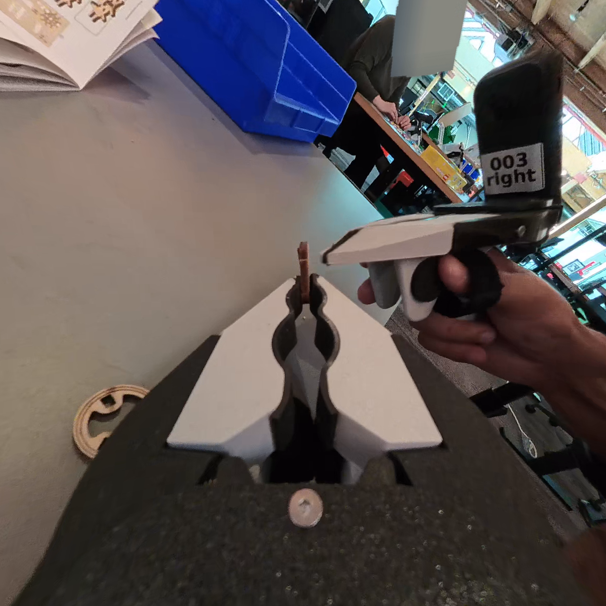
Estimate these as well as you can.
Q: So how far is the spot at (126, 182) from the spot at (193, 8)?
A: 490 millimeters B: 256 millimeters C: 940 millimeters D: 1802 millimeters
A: B: 256 millimeters
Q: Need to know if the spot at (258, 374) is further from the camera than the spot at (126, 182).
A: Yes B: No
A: B: No
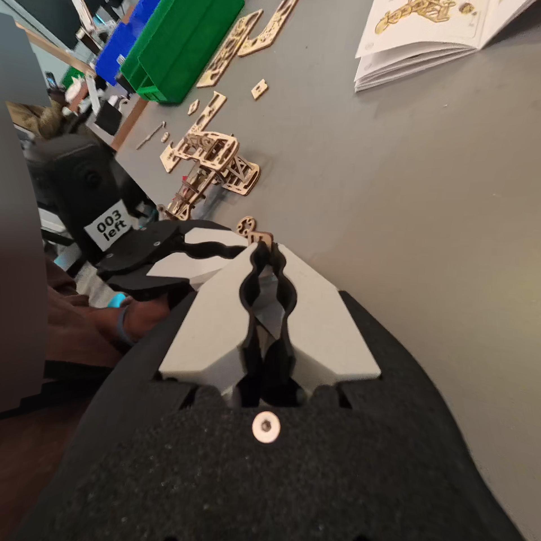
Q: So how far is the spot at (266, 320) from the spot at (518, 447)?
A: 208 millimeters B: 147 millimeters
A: B: 147 millimeters
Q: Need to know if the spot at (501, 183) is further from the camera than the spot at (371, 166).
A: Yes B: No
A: B: No
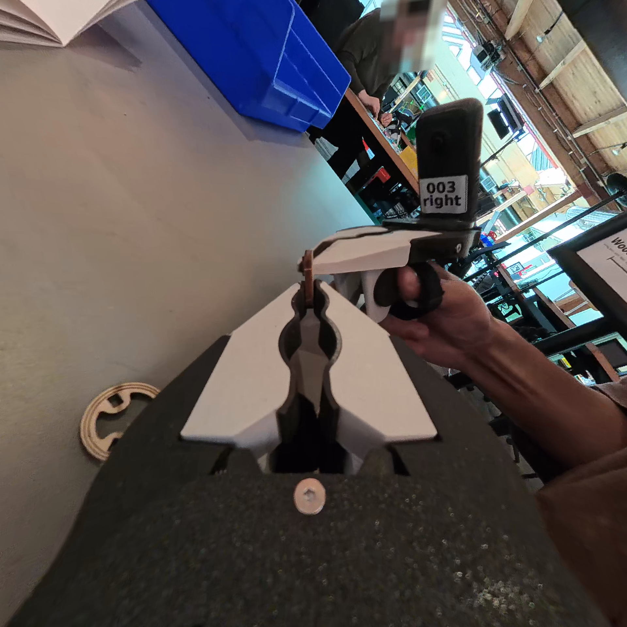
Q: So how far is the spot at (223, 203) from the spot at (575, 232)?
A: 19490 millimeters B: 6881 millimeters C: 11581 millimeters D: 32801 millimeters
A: B: 6881 millimeters
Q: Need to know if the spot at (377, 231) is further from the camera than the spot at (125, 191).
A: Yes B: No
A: A: Yes
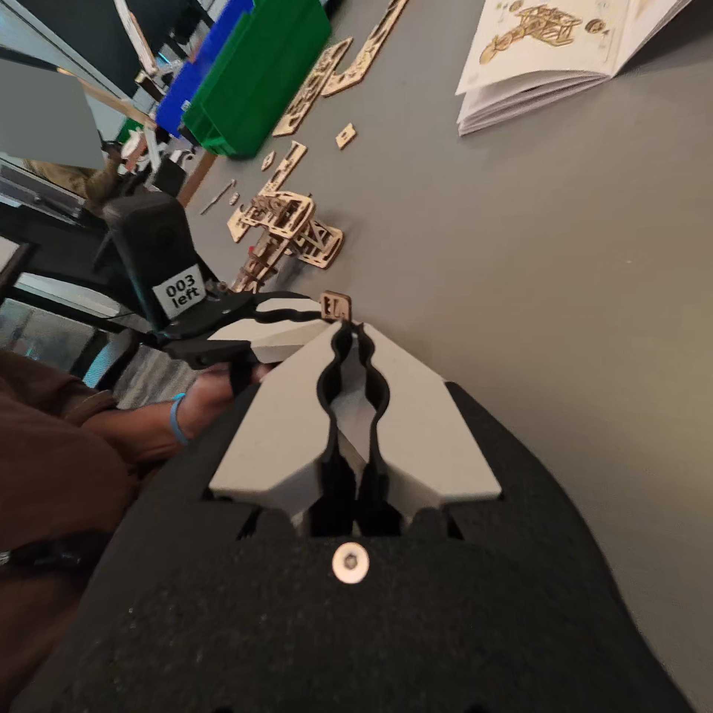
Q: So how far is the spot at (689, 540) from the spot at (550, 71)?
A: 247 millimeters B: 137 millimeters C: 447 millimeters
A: A: 247 millimeters
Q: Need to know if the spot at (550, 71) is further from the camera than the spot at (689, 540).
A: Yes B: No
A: A: Yes
